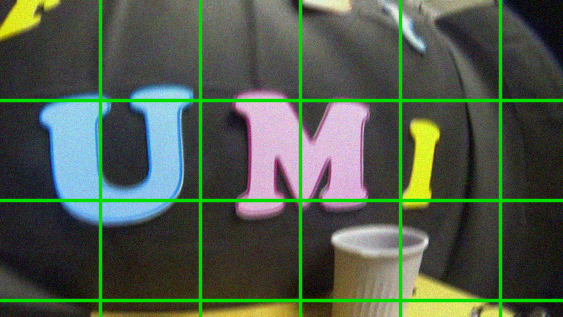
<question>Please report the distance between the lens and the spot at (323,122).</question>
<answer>77.7 centimetres.</answer>
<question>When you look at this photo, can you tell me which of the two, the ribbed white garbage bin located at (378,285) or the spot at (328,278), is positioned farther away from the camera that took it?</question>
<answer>The spot at (328,278).</answer>
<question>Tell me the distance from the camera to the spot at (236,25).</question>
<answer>71.2 centimetres.</answer>
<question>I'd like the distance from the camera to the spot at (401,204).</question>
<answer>89.4 centimetres.</answer>
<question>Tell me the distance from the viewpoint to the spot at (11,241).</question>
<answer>39.6 centimetres.</answer>
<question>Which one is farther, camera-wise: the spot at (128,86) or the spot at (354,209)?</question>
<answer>The spot at (354,209).</answer>
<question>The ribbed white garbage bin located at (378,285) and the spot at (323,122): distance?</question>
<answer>53.1 centimetres.</answer>
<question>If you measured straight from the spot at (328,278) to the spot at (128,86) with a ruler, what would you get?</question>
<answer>90.6 centimetres.</answer>
